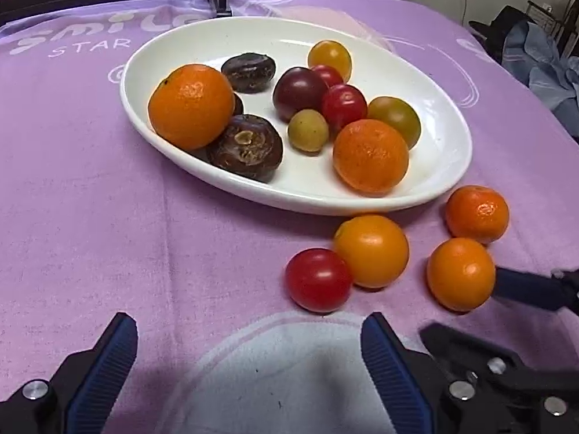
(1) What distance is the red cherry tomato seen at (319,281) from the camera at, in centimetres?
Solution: 14.7
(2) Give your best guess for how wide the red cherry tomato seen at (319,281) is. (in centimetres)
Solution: 3.0
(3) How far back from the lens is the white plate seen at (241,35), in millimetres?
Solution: 303
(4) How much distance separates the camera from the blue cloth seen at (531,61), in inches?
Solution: 28.8
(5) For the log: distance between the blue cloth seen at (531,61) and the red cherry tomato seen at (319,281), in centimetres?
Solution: 114.1
